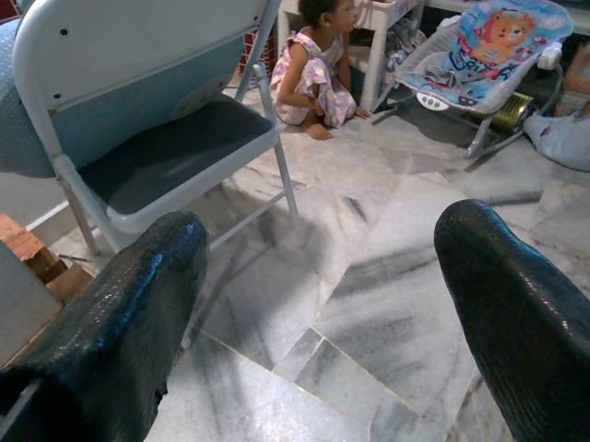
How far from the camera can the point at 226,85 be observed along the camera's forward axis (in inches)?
31.46

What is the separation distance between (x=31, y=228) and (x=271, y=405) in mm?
766

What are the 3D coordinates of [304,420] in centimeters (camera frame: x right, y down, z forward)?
(1.8, 41.0, 75.9)

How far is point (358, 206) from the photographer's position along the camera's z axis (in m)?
1.153

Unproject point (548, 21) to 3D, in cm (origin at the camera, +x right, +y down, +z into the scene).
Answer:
(90.4, -70.3, 134.2)

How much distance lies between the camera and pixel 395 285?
964 millimetres

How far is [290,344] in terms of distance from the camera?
2.834 ft

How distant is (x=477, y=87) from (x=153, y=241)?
1443 mm

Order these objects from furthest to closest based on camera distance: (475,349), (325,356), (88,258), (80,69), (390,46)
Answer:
1. (390,46)
2. (88,258)
3. (325,356)
4. (80,69)
5. (475,349)

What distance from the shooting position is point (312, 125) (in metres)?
1.386

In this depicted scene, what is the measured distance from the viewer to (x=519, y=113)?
1298 mm

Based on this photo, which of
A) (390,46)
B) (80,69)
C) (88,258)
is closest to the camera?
(80,69)

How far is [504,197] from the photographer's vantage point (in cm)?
117.2

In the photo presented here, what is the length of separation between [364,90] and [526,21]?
626 mm

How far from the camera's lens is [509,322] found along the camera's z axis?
70 millimetres

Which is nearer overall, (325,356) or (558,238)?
(325,356)

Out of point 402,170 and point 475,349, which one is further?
point 402,170

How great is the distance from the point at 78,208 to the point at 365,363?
68.6 cm

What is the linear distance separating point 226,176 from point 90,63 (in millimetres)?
322

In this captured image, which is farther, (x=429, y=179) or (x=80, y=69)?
(x=429, y=179)

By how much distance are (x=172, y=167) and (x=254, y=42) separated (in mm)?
288

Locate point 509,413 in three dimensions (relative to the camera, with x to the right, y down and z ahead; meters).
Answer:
(0.043, 0.039, 0.075)

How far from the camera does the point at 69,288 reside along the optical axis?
739 millimetres
